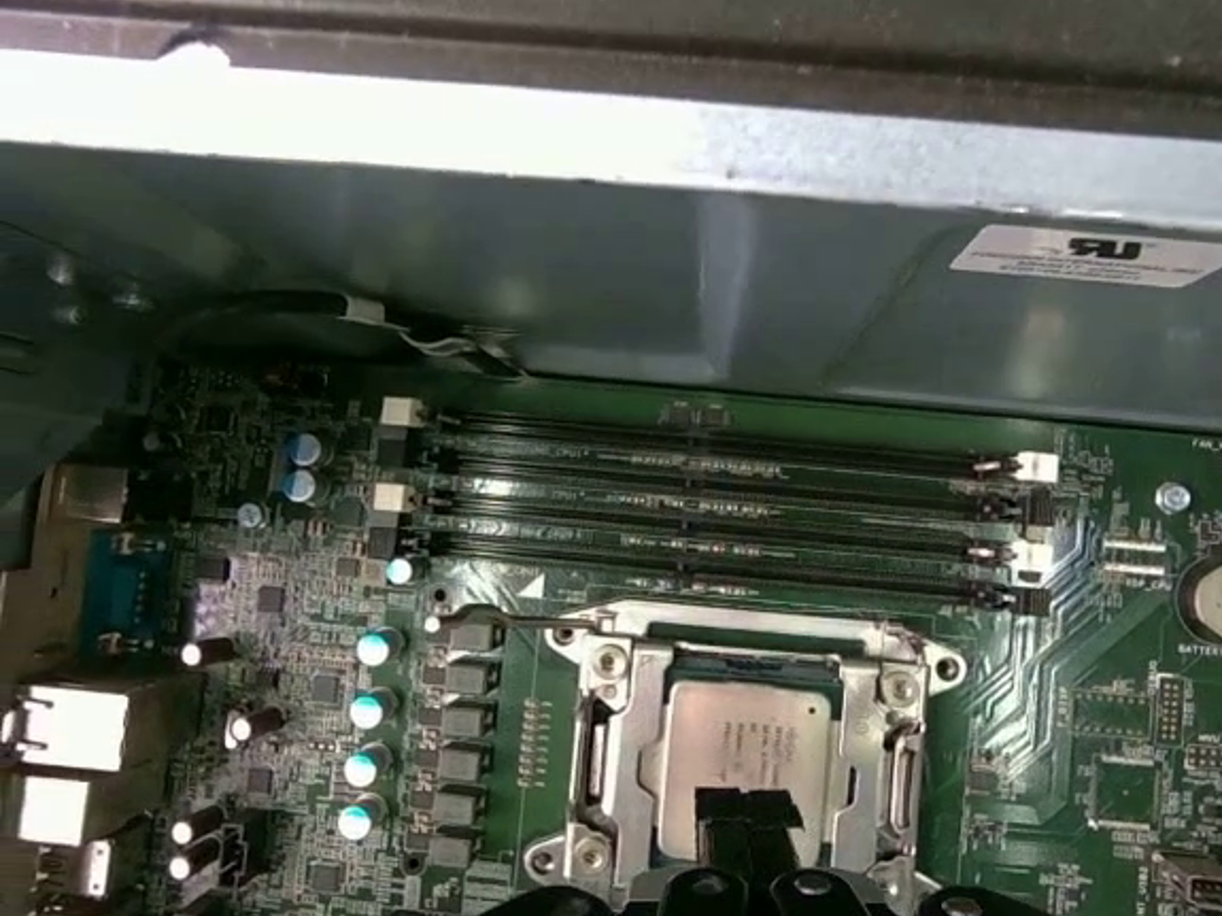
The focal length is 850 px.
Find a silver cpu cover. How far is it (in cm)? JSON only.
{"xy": [823, 725], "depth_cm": 19.7}
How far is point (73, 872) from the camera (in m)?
0.19
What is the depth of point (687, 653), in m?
0.20
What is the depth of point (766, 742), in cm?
19.7
